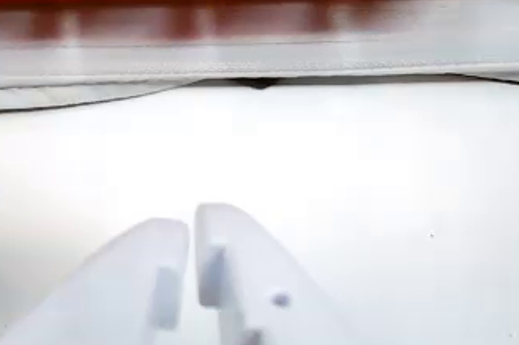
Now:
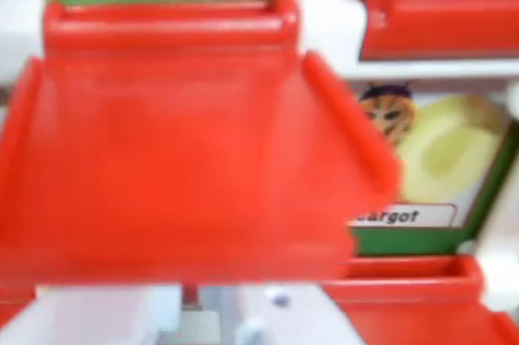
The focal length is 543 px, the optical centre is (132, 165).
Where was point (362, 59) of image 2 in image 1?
out of view
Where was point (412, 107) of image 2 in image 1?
out of view
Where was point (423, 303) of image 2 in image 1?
out of view
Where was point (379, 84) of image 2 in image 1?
out of view
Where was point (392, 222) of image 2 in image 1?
out of view
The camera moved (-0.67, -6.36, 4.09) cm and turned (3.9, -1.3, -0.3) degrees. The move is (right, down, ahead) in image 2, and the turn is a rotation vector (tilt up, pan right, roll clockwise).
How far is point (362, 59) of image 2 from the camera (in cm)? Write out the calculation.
Same point in image 1: out of view, so can't triangulate
Depth: about 5.7 cm
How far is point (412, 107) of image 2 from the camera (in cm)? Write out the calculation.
Same point in image 1: out of view, so can't triangulate
Depth: about 7.0 cm
